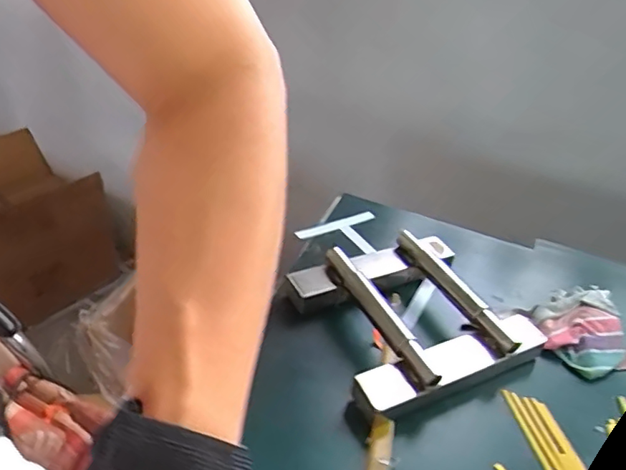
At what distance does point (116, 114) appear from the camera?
122.1cm

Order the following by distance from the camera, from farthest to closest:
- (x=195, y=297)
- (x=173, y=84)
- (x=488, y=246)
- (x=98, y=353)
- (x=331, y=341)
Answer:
1. (x=98, y=353)
2. (x=488, y=246)
3. (x=331, y=341)
4. (x=173, y=84)
5. (x=195, y=297)

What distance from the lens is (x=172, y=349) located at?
7.95 inches

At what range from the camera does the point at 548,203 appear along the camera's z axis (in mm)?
1286

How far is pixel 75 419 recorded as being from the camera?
0.67 meters

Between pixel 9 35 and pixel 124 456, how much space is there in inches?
54.18

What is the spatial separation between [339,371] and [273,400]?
76mm

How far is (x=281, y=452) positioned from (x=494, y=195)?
106.1 cm

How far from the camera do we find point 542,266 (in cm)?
67.4

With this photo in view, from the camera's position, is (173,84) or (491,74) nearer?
(173,84)

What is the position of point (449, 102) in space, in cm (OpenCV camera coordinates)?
(35.1, -34.0, 138.9)

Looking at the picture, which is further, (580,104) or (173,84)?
(580,104)

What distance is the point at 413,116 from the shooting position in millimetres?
1487

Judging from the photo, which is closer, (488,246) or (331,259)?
(331,259)

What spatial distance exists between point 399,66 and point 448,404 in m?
1.04

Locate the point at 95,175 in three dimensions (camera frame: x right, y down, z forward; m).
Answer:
(-0.555, -0.151, 1.380)

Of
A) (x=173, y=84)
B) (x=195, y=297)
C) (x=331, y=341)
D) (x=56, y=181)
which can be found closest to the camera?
(x=195, y=297)

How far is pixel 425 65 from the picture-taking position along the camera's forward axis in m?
1.31

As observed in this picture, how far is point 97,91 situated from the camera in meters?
1.21

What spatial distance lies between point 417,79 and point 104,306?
3.018ft

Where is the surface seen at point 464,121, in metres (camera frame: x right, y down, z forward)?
(0.387, -0.290, 1.382)

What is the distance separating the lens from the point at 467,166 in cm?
133.2

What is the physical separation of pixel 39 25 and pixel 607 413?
128.6cm
